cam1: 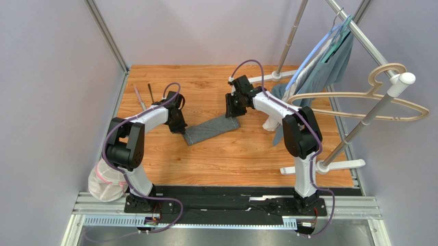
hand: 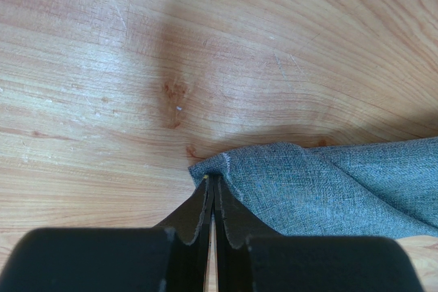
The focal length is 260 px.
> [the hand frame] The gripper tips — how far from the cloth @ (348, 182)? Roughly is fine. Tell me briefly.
The distance from the fingertips to the cloth @ (348, 182) is 74 millimeters.
